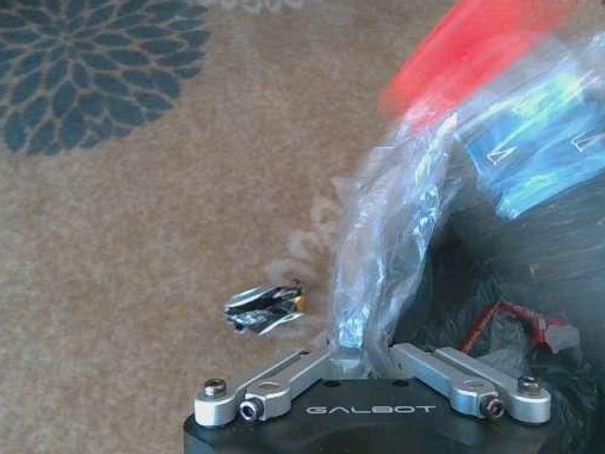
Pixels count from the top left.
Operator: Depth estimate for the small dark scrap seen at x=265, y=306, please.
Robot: The distance from the camera to the small dark scrap seen at x=265, y=306 is 44.7 centimeters.
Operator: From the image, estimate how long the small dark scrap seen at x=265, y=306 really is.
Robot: Lengthwise, the small dark scrap seen at x=265, y=306 comes in at around 7.6 centimeters.
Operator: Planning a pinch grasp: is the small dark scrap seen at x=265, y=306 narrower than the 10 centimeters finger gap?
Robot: Yes.
